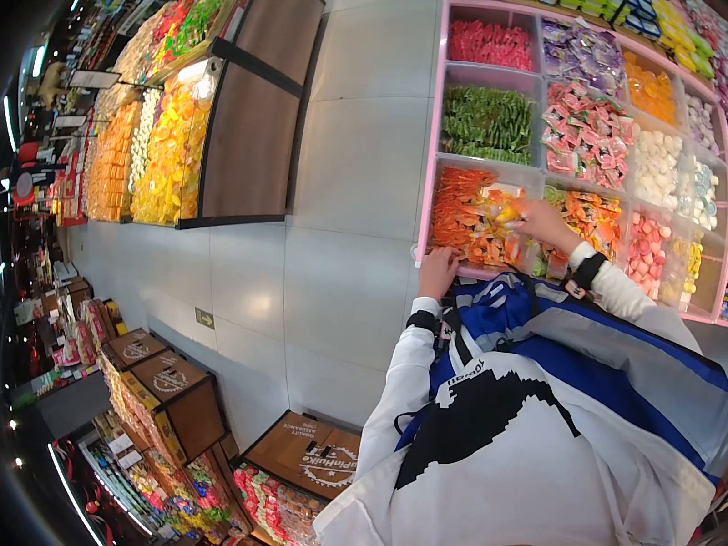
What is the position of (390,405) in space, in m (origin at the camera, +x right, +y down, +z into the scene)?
(0.037, 0.196, 0.381)

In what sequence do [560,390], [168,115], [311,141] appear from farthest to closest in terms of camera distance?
[311,141] → [168,115] → [560,390]

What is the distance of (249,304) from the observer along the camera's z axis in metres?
1.895

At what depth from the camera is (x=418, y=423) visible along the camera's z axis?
27.6 centimetres

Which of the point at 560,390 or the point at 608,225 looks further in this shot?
the point at 608,225

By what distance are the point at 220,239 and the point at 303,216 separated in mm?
807

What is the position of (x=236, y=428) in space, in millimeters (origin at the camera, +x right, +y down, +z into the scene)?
(-1333, 1556, 2297)

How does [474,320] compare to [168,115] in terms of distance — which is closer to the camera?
[474,320]

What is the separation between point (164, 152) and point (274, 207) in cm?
70.2

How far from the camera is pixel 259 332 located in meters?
1.895

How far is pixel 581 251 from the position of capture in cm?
34.9

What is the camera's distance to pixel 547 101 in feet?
1.473

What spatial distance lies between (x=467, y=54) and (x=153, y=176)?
1455mm

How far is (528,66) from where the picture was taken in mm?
494

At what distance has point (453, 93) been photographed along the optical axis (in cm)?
59.3

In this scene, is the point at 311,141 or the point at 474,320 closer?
the point at 474,320

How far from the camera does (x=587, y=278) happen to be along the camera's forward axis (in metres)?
0.344

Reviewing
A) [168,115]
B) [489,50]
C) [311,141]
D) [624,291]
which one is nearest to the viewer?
[624,291]

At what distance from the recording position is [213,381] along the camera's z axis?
2261 millimetres

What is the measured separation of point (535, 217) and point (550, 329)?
0.943 ft

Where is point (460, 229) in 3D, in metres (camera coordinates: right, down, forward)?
(0.241, -0.110, 0.669)

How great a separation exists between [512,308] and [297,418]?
1.863 metres

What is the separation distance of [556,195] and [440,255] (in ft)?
1.103
